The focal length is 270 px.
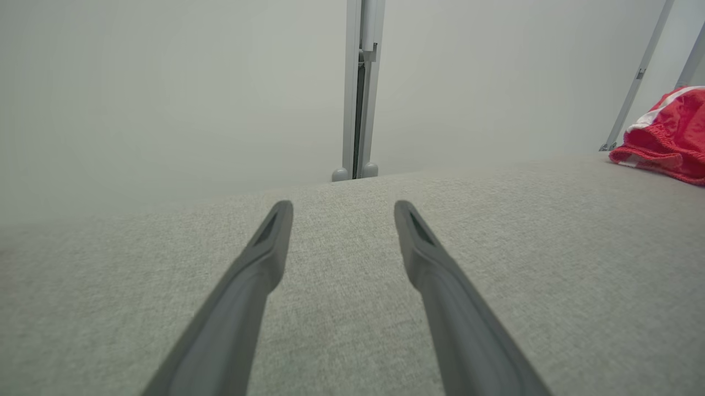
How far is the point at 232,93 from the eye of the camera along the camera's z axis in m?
0.48

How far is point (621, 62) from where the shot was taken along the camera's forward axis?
2.680ft

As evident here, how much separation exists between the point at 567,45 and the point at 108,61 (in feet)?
3.42

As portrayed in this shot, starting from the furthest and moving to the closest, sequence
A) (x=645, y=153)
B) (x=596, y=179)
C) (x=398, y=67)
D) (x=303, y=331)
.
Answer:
(x=398, y=67) > (x=645, y=153) > (x=596, y=179) > (x=303, y=331)

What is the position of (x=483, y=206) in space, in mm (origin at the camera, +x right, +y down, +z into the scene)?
(114, 15, 229)

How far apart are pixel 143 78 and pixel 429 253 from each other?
1.758 ft

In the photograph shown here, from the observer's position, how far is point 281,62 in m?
0.49

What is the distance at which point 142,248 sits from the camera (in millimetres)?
174

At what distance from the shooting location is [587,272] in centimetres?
15.5

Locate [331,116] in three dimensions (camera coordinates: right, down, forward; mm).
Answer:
(-40, -153, 568)

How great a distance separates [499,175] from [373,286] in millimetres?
238

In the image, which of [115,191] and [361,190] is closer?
[361,190]

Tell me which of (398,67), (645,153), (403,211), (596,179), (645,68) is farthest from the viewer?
(645,68)

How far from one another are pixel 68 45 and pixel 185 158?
8.88 inches

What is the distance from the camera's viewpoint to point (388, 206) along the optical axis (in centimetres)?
23.0

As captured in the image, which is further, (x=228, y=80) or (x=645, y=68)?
(x=645, y=68)

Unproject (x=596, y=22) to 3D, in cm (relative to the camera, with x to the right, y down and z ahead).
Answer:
(69.2, -47.0, 71.4)

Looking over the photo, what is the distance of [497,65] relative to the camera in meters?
0.67

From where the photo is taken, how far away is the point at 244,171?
1.800 feet

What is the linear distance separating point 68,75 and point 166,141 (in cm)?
15.9

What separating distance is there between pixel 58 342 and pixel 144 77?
0.45 m

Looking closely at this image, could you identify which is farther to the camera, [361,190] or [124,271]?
[361,190]

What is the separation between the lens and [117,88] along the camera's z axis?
0.42 metres
